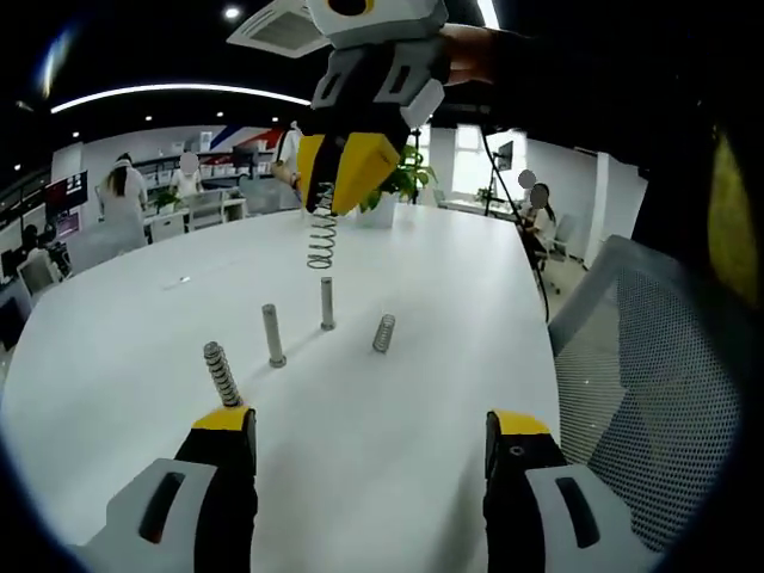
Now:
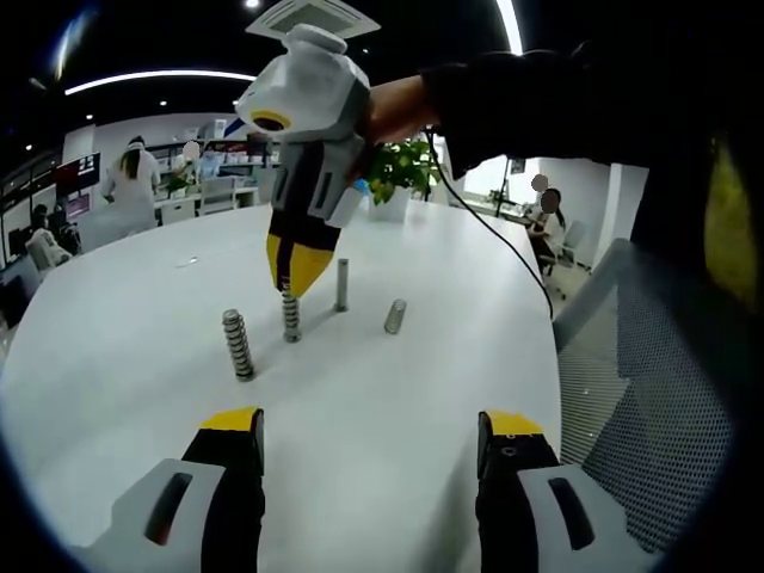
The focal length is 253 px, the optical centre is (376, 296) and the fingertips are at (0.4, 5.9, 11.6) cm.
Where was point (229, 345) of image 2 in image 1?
[213, 377]
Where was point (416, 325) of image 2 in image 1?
[407, 339]
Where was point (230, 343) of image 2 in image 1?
[214, 375]
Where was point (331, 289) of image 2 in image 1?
[316, 308]
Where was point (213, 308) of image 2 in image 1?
[201, 333]
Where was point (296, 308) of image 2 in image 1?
[278, 334]
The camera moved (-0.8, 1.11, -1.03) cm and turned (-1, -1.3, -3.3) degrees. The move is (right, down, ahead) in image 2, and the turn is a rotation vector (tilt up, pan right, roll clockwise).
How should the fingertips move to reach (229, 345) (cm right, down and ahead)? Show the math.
Match in image 1: (213, 377)
Lens distortion: too large to triangulate
Estimated depth ≈ 15.6 cm
Right of the camera ≈ -10.5 cm
Down from the camera ≈ 3.5 cm
From the fingertips = (right, down, depth) − fingertips = (-10.5, 3.5, 15.6) − (0.4, 5.9, 11.6) = (-10.9, -2.4, 4.0) cm
Would closing now pinch that exact spot? no
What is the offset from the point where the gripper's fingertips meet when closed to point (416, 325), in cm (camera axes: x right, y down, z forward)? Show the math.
Match in image 1: (407, 339)
Lens distortion: too large to triangulate
Estimated depth ≈ 27.1 cm
Right of the camera = (x − centre x) × depth / focal length = (416 − 376) × 27.1 / 253 = 4.3 cm
Down from the camera = (y − centre y) × depth / focal length = (325 − 296) × 27.1 / 253 = 3.1 cm
From the fingertips = (right, down, depth) − fingertips = (4.3, 3.1, 27.1) − (0.4, 5.9, 11.6) = (3.9, -2.8, 15.5) cm
Would closing now pinch that exact spot? no
